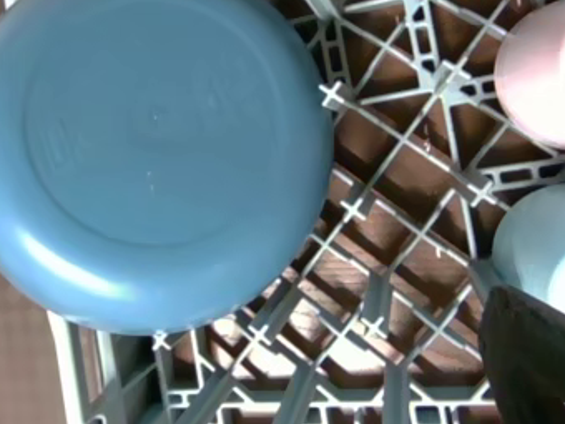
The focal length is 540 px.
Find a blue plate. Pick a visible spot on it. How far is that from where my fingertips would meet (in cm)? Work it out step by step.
Where the fingertips would meet: pixel (208, 333), depth ≈ 9.5 cm
Blue plate: pixel (142, 132), depth ≈ 24.8 cm
Ahead = object depth - fingertip depth = 24.8 - 9.5 = 15.3 cm
Right of the fingertips ≈ -3.1 cm
Down from the fingertips ≈ -3.6 cm
Total distance = sqrt(ahead^2 + right^2 + down^2) = sqrt(15.3^2 + (-3.1)^2 + (-3.6)^2) = 16.0 cm
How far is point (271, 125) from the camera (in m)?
0.254
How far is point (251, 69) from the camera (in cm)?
25.6
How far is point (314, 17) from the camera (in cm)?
31.9
